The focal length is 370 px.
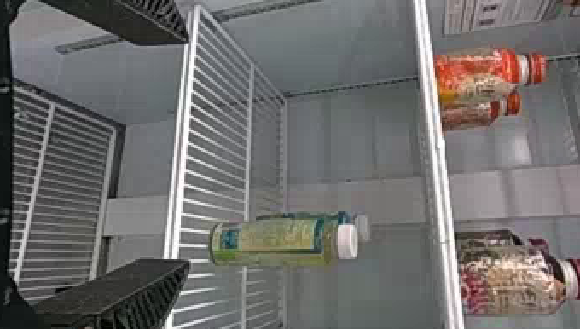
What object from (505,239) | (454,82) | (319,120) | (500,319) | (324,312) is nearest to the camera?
(454,82)

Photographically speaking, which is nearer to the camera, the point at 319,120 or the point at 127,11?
the point at 127,11

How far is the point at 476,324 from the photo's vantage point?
0.599 metres

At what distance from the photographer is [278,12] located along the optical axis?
1.684 feet

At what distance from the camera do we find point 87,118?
0.870m

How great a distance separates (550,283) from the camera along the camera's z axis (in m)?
0.328

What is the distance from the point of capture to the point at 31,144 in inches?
30.10

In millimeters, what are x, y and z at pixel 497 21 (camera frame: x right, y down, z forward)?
(307, -213, 513)

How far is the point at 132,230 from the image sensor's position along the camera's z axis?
2.797ft

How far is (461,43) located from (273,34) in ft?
0.995

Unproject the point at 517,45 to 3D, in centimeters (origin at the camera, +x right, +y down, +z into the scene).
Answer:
(37.7, -19.8, 57.1)

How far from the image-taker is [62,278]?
81.8cm

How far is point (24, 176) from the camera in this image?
75.5cm

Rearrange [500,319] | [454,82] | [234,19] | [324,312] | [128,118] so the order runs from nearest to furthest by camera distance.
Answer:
[454,82], [234,19], [500,319], [324,312], [128,118]

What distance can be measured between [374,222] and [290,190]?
178 mm

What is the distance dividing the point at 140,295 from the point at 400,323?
2.016 feet

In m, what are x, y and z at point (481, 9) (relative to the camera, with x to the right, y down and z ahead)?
(0.271, -0.219, 0.489)

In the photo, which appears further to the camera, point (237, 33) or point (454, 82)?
point (237, 33)

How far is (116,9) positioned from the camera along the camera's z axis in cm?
13.2

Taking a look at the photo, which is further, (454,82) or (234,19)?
(234,19)

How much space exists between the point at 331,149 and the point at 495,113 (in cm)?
32.5

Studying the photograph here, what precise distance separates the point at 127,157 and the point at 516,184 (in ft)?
2.819

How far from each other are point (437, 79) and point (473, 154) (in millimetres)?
307
